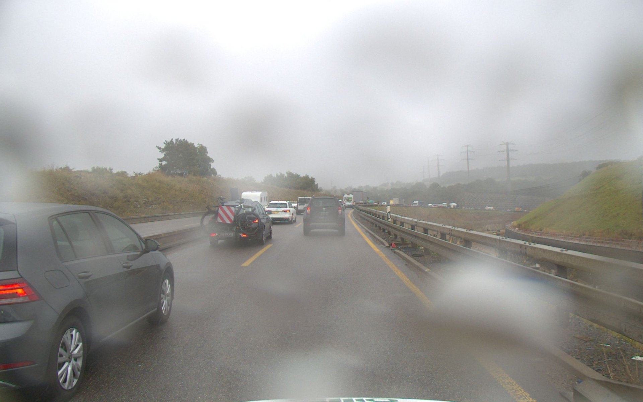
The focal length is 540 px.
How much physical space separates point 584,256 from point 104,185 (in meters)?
52.9

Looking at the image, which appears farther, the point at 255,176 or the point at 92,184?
the point at 92,184

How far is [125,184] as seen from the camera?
60685 millimetres

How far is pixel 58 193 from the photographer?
1704 inches

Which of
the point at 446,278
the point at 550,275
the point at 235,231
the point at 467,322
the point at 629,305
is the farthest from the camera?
the point at 235,231

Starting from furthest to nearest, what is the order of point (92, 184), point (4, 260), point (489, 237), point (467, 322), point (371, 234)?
point (92, 184) → point (371, 234) → point (489, 237) → point (467, 322) → point (4, 260)

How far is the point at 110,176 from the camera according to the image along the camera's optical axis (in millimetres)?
62241

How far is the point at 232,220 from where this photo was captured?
16.4 m

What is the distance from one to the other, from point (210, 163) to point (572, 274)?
469 inches

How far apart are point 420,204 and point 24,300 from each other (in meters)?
17.7

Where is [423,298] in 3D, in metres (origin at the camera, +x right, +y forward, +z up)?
(1.53, 8.57, -1.52)

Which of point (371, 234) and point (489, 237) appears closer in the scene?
point (489, 237)

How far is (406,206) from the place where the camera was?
2008cm

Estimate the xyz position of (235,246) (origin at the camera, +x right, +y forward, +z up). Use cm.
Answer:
(-275, 1639, -141)

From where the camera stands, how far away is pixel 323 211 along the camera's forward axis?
73.1ft

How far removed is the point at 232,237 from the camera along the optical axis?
16345 millimetres

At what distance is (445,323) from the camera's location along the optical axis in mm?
6844

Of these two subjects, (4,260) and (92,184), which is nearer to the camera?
(4,260)

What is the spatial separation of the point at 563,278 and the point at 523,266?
3.68 ft

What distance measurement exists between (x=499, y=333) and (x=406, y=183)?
46.4 ft

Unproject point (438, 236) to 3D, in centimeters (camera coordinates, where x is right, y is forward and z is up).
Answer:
(258, 1250, -85)

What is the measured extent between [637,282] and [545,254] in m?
1.87

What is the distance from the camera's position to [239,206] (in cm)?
1650
